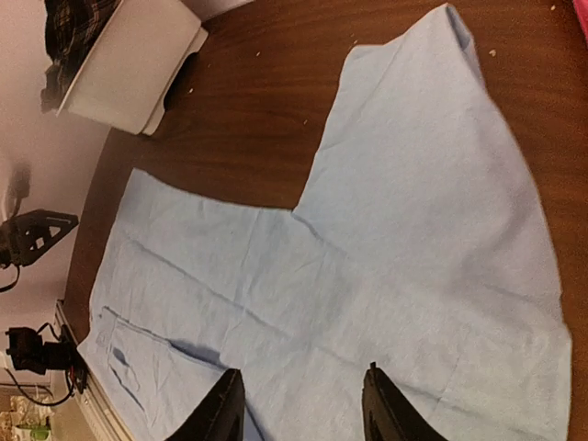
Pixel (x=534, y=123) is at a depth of 168 mm.
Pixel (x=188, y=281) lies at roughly 319 mm from the camera.
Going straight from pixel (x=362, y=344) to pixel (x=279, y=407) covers 91 mm.
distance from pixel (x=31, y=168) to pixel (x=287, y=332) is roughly 716 mm
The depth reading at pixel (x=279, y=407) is 222 mm.
